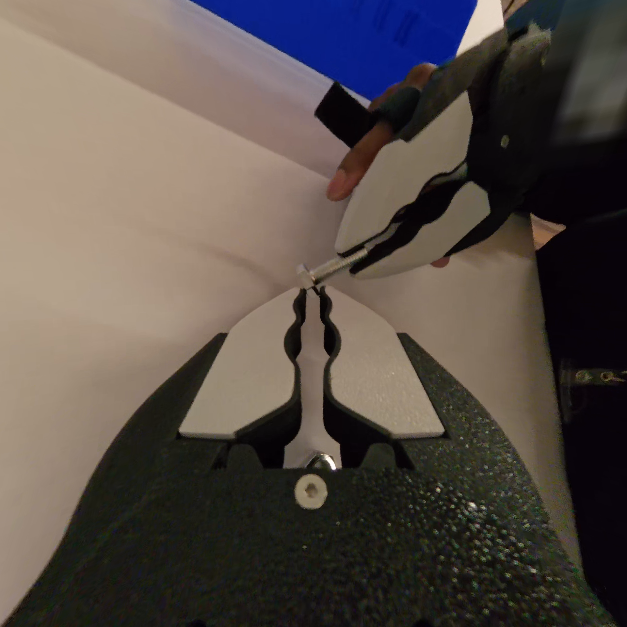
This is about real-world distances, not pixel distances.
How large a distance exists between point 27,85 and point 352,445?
292 millimetres

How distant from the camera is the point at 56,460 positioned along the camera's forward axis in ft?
0.38

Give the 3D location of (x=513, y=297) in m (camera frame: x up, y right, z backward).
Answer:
(0.016, 0.188, -0.248)

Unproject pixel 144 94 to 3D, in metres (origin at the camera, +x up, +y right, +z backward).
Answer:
(0.167, -0.129, -0.201)

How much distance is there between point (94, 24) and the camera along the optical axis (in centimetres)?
21.0

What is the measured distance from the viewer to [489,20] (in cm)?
50.8

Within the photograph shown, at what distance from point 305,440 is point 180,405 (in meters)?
0.10

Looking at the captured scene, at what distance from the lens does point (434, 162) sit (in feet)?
0.41

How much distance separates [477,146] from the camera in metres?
0.14

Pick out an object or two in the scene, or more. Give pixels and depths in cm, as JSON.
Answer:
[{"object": "silver bolt", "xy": [330, 266], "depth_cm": 13.5}]

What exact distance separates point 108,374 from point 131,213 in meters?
0.10

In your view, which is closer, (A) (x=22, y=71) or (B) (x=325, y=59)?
(A) (x=22, y=71)

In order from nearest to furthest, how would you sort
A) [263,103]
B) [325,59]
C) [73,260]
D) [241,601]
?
1. [241,601]
2. [73,260]
3. [263,103]
4. [325,59]

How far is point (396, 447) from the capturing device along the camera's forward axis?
0.205 feet

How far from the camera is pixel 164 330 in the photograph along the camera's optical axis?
14.7 centimetres

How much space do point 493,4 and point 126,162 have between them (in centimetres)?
83.5

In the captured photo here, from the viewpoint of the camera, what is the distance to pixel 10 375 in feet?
0.40
